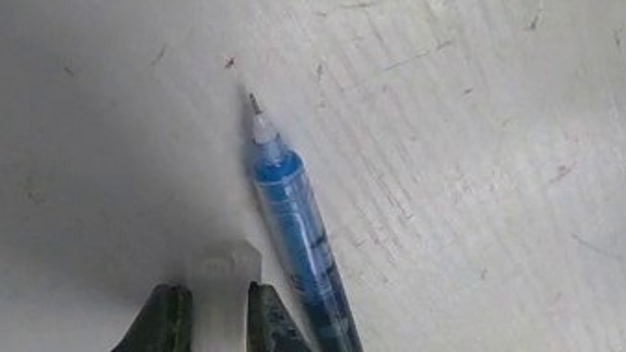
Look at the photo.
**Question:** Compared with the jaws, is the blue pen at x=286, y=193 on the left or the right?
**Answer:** Right

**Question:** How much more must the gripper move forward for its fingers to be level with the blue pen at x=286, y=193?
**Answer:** 0.006 metres

